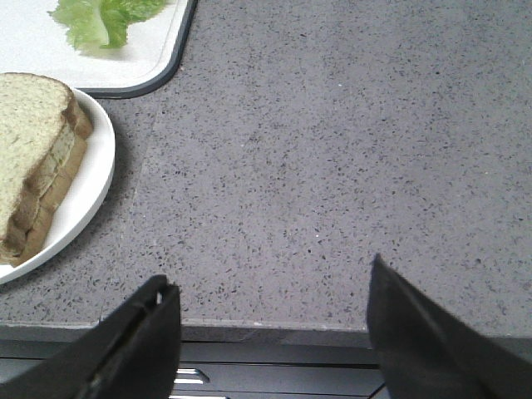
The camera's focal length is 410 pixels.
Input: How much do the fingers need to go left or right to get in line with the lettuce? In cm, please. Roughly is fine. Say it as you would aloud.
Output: sixteen centimetres to the left
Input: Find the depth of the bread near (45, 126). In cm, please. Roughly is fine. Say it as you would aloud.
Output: twenty-nine centimetres
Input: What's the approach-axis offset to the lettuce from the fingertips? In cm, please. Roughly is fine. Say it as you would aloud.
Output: thirty centimetres
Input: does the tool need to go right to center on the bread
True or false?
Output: false
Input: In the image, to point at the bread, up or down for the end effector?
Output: up
